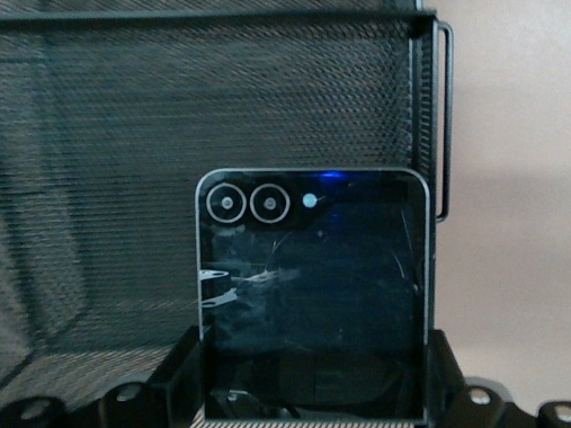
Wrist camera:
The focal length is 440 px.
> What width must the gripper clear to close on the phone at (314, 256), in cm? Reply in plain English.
Probably around 7.3 centimetres.
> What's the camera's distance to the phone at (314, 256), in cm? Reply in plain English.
About 13.8 centimetres.
